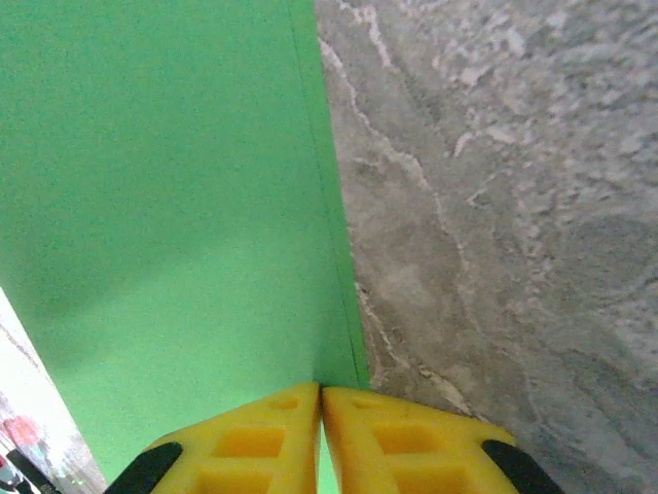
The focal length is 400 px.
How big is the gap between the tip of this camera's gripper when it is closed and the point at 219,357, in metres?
0.030

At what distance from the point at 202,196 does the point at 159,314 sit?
40 millimetres

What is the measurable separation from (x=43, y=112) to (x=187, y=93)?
0.048 m

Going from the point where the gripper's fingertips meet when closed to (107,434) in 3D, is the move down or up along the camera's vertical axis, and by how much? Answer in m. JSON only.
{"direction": "down", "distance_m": 0.035}

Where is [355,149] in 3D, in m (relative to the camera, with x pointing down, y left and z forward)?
(-0.015, -0.004, 0.063)

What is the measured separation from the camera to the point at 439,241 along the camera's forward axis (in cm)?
6.1

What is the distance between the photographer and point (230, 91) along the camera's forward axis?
68 mm

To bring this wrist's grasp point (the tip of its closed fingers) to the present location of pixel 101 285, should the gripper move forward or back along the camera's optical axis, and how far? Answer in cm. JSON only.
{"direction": "forward", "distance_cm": 1.8}

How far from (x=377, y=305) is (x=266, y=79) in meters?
0.043

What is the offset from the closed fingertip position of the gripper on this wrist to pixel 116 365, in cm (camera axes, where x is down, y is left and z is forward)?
(0.2, 6.8, 3.2)

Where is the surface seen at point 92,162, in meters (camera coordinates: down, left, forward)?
(-0.020, 0.055, 0.093)

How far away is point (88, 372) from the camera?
0.136 metres

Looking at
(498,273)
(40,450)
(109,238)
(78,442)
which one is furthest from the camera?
(40,450)

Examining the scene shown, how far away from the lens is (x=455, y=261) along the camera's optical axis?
0.201ft

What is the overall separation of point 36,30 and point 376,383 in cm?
10.3

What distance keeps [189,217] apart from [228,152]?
0.063 feet

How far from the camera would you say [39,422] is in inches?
11.59

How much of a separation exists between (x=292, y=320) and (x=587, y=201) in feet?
0.183

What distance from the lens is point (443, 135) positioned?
0.055 m

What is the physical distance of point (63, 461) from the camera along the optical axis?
11.90 inches

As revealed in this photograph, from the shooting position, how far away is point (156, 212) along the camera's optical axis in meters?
0.089

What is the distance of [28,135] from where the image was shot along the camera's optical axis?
100 mm

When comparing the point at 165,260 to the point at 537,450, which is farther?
the point at 165,260

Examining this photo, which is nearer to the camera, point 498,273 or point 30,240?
point 498,273

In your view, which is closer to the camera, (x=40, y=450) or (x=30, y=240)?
(x=30, y=240)

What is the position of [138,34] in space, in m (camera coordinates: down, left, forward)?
(-0.039, 0.035, 0.072)

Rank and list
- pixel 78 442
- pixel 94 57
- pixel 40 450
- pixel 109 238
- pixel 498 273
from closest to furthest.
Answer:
1. pixel 498 273
2. pixel 94 57
3. pixel 109 238
4. pixel 78 442
5. pixel 40 450
